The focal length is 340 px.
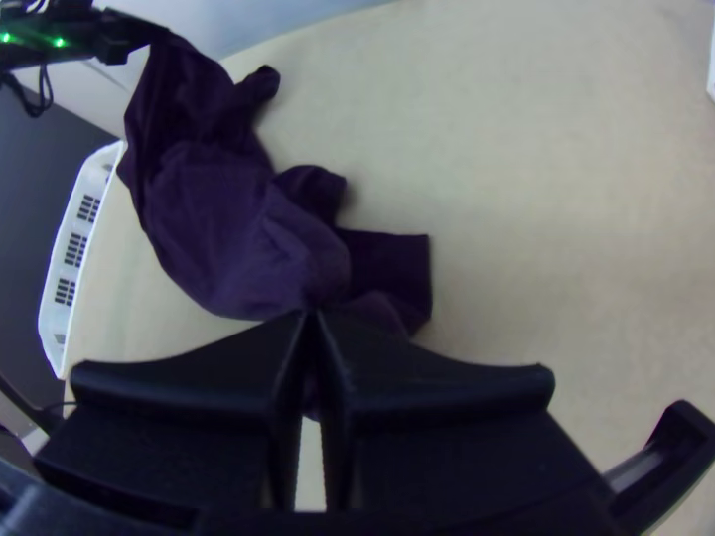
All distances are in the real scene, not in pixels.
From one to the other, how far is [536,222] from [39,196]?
1.682 meters

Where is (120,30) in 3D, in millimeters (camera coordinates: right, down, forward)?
(-202, -204, 187)

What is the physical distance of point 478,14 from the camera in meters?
0.254

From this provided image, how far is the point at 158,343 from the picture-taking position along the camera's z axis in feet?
1.156

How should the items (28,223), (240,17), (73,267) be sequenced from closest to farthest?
(240,17) → (73,267) → (28,223)

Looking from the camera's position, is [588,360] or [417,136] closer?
[588,360]

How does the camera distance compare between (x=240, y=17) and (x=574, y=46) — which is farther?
(x=240, y=17)

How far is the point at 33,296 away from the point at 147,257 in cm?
126.0

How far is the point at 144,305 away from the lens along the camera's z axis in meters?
0.383

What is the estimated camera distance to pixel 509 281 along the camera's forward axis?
0.206m

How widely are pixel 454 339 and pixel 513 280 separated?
5.4cm

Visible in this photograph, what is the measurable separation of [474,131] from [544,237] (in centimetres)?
9.8

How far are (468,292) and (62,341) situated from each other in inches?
38.15

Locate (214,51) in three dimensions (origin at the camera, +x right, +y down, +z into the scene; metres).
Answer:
(-0.312, -0.485, 0.604)

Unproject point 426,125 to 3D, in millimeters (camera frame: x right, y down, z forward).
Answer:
(59, -114, 258)

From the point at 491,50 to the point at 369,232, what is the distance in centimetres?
20.0

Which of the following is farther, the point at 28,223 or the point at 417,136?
the point at 28,223

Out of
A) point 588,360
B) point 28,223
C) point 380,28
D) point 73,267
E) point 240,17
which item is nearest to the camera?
point 588,360

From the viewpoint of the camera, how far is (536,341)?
0.622ft

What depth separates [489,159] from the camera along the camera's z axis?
0.228 metres

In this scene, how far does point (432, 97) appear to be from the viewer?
0.854ft

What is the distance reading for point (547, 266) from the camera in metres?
0.196

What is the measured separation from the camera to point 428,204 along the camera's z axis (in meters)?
0.244
